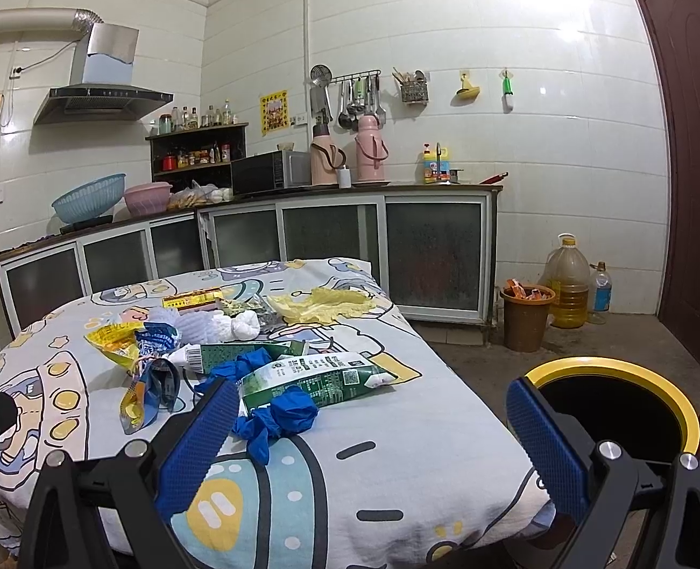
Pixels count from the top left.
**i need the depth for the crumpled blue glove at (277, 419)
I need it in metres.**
The depth is 0.24m.

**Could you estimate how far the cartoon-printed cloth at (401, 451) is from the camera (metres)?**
0.23m.

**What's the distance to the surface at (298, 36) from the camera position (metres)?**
1.91m, roughly.

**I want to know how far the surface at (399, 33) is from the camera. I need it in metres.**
That's 1.65m.

